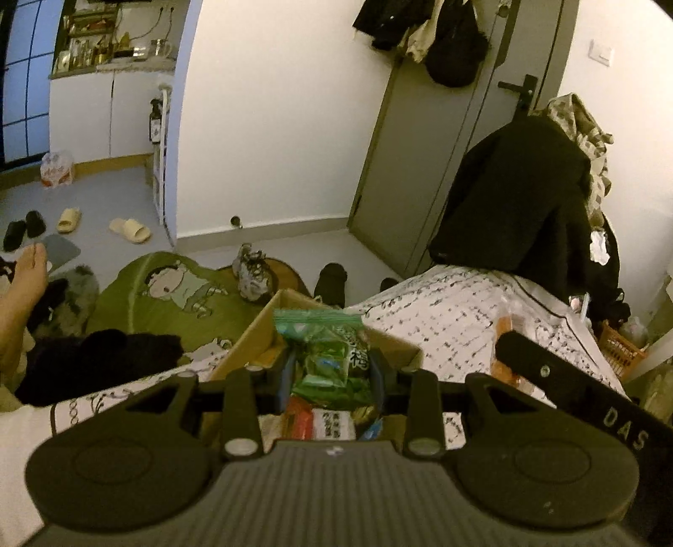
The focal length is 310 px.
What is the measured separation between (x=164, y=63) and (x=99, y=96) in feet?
1.609

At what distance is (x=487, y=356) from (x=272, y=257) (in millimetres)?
1040

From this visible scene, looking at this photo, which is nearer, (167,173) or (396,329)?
(396,329)

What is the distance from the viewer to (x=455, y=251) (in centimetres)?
65.0

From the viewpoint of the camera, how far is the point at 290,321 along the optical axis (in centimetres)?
15.0

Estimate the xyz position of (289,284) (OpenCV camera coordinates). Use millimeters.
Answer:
(-169, 14, 1179)

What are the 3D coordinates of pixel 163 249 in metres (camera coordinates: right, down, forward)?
(-0.697, -0.128, 1.148)

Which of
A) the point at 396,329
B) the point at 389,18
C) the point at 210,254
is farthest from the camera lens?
the point at 210,254

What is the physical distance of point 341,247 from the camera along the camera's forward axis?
4.926 feet

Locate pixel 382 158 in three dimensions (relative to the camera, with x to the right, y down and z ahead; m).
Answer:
(0.233, -0.584, 1.405)

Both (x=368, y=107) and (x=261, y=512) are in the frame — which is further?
(x=368, y=107)

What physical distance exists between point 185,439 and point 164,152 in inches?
54.32

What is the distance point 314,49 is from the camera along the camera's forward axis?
97.0cm

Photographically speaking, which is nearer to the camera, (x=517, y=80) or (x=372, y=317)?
(x=372, y=317)

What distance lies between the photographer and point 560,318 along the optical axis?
19.78 inches

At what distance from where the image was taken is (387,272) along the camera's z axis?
4.686 feet

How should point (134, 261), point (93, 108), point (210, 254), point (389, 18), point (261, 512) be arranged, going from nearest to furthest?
point (261, 512), point (389, 18), point (134, 261), point (210, 254), point (93, 108)

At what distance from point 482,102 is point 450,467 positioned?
1.256 metres

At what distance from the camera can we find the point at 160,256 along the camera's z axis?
43.57 inches

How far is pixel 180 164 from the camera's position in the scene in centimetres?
97.8

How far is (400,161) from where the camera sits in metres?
1.324

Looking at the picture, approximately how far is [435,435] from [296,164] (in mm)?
1333

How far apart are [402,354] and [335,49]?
4.050 feet
